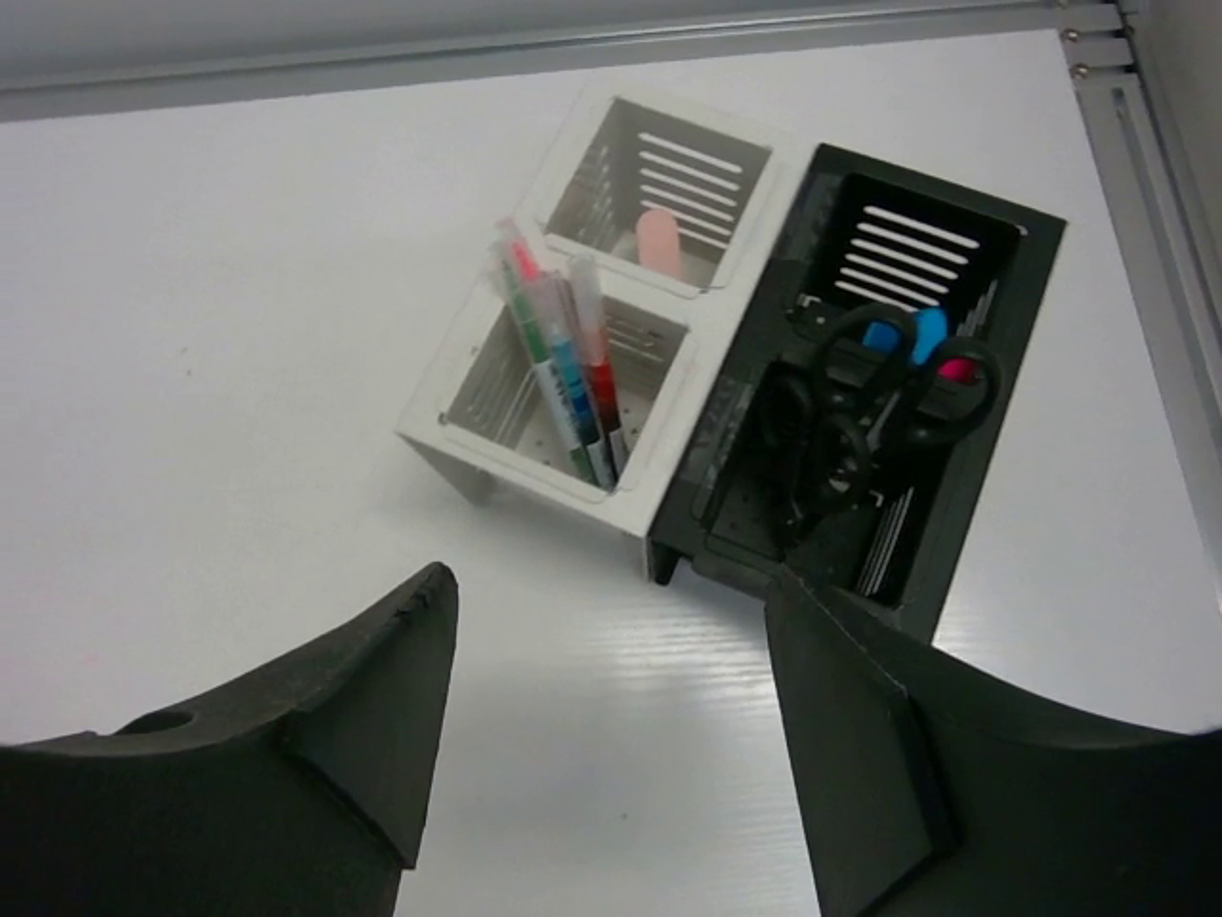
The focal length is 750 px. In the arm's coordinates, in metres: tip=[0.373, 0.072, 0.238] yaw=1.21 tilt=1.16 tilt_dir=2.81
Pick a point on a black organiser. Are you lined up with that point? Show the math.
Black organiser: at (716, 478)
Going straight down, the gripper lands at: (649, 661)
Gap right in the picture ≈ 0.031 m
Gap up in the picture ≈ 0.058 m
Picture right, in the arm's axes = (cos(yaw), sin(yaw)) = (cos(1.21), sin(1.21)) = (0.353, 0.936)
Picture up, in the arm's axes = (-sin(yaw), cos(yaw)) = (-0.936, 0.353)
Move = gap right × picture right + gap up × picture up = 0.031 × (0.353, 0.936) + 0.058 × (-0.936, 0.353) = (-0.043, 0.049) m
Goal = tip + move = (0.373, 0.072) + (-0.043, 0.049) = (0.330, 0.121) m
Distance to move = √((-0.043)² + 0.049²) = 0.065 m
Lined up (within 0.02 m)? 0.065 ≥ 0.02, so no
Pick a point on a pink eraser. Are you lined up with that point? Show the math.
Pink eraser: at (657, 239)
Going straight down, the gripper lands at: (649, 661)
Gap right in the picture ≈ 0.011 m
Gap up in the picture ≈ 0.203 m
Picture right, in the arm's axes = (cos(yaw), sin(yaw)) = (cos(1.21), sin(1.21)) = (0.353, 0.936)
Picture up, in the arm's axes = (-sin(yaw), cos(yaw)) = (-0.936, 0.353)
Move = gap right × picture right + gap up × picture up = 0.011 × (0.353, 0.936) + 0.203 × (-0.936, 0.353) = (-0.186, 0.082) m
Goal = tip + move = (0.373, 0.072) + (-0.186, 0.082) = (0.187, 0.154) m
Distance to move = √((-0.186)² + 0.082²) = 0.203 m
Lined up (within 0.02 m)? 0.203 ≥ 0.02, so no
